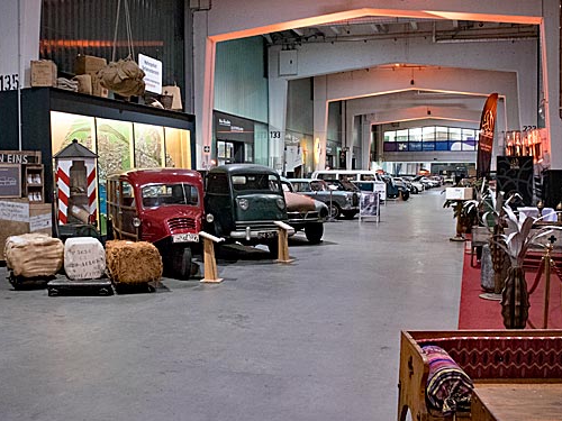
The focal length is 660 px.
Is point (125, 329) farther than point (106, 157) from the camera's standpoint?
No

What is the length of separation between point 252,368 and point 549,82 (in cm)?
1267

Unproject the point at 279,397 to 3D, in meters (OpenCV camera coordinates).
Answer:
(-0.01, 1.16, 4.09)

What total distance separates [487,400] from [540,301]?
5.06 meters

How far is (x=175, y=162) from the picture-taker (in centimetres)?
1664

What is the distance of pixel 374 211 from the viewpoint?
18.3 metres

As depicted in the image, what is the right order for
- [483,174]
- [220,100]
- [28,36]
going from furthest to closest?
[220,100] > [483,174] > [28,36]

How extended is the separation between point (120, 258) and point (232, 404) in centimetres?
381

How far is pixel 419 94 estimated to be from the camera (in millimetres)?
34923

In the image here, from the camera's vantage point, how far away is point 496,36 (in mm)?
22278

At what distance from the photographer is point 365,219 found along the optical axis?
18.7m

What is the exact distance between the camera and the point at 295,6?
16416 mm

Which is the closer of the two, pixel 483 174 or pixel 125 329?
pixel 125 329

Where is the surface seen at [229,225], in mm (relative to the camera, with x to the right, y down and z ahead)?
(-815, 233, 10565)

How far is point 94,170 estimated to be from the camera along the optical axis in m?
10.8

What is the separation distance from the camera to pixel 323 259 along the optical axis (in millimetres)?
10600

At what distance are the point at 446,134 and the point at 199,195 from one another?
149 feet

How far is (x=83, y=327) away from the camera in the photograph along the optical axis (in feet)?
19.4

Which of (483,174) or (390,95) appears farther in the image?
(390,95)

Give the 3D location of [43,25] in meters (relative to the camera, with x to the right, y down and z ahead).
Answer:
(-4.22, -3.29, 11.72)

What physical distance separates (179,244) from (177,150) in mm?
8301

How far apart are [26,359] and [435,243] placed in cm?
963

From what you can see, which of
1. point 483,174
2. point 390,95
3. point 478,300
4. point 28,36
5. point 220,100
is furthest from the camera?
point 390,95
